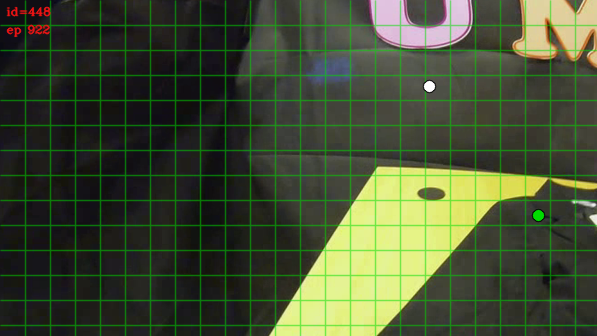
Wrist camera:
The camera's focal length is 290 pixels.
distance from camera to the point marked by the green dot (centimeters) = 31.9
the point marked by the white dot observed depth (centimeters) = 61.8
